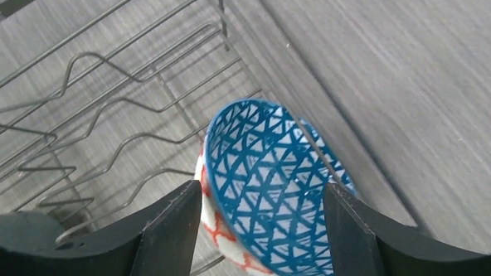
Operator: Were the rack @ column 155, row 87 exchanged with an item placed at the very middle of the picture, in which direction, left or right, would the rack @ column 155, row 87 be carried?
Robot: right
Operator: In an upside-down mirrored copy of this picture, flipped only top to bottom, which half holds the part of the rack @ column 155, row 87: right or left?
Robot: left
